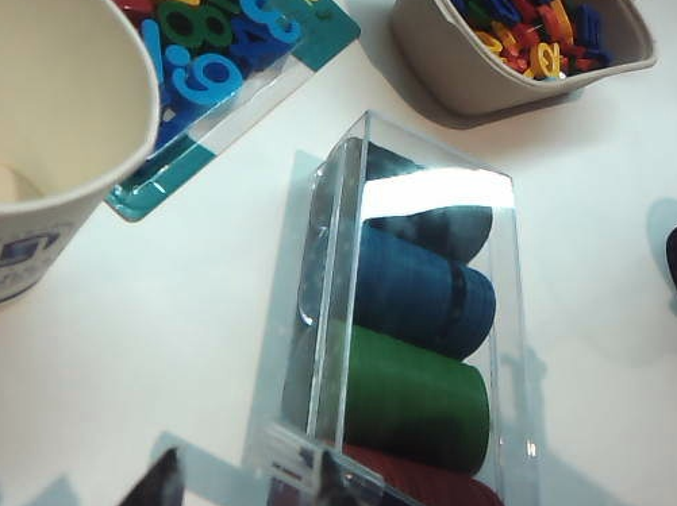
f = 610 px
(1) The container located at <472, 82> on the left side of the tool? Write 1 for yes and 0 for no.
Solution: 0
(2) How far off is the container located at <472, 82> from whoever took this picture? (in mm) Leave out the unit.
Solution: 305
